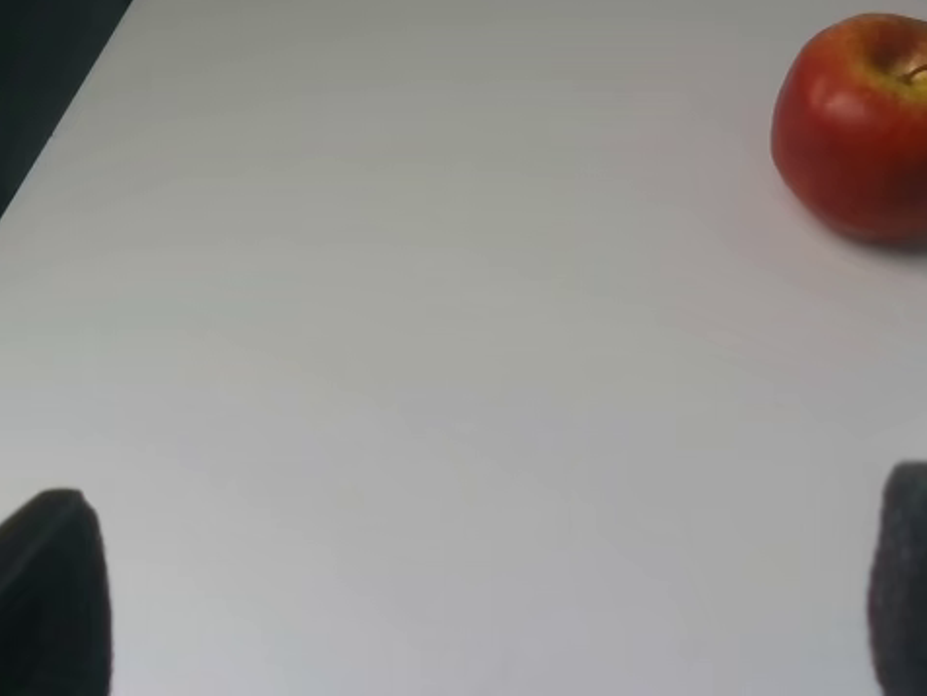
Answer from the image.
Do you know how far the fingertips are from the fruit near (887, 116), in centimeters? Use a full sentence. Right now, the fruit near (887, 116) is 33.7 centimeters from the gripper tips.
